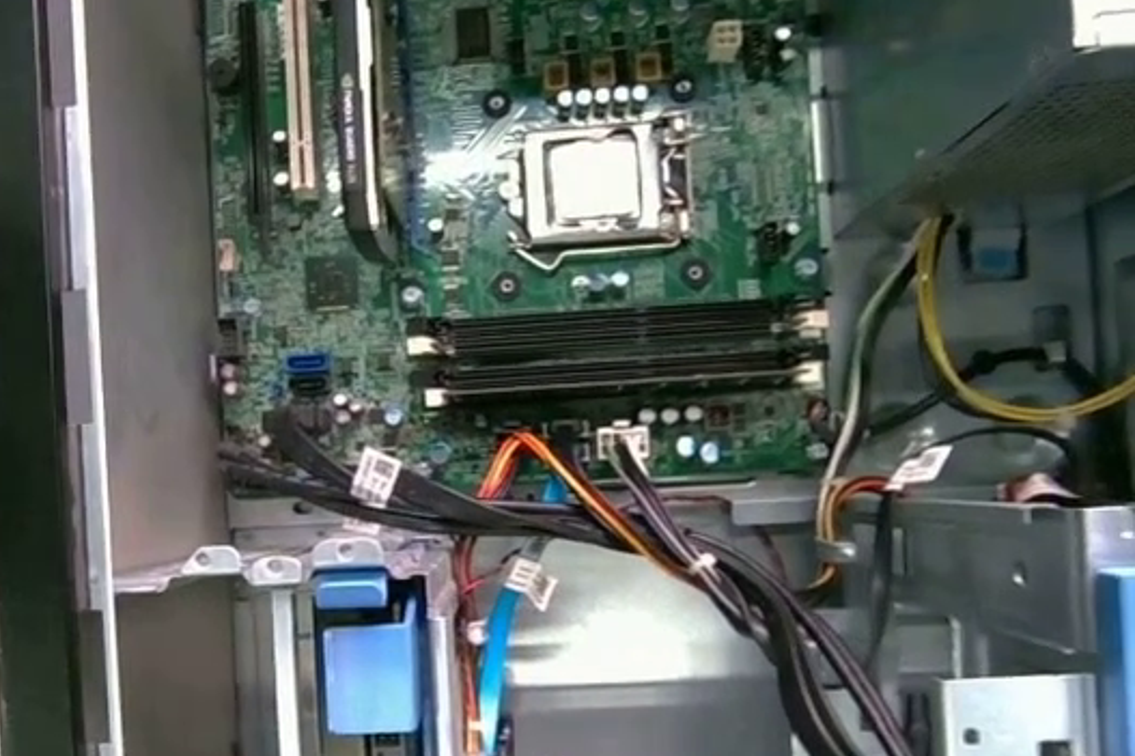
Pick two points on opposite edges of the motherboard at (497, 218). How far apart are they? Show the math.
True span: about 24.4 cm
Edges: (216, 228), (816, 208)
Span in the image = sqrt((816 - 216)^2 + (228 - 208)^2) = 600 px
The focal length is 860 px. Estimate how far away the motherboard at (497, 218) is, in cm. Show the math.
Depth = focal length * true span / span in the image = 860 * 24.4 / 600 = 35.0 cm
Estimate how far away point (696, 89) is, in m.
0.34
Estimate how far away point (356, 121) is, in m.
0.28
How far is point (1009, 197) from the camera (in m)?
0.30
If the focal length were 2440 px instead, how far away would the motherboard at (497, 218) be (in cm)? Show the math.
Depth = focal length * true span / span in the image = 2440 * 24.4 / 600 = 99.2 cm
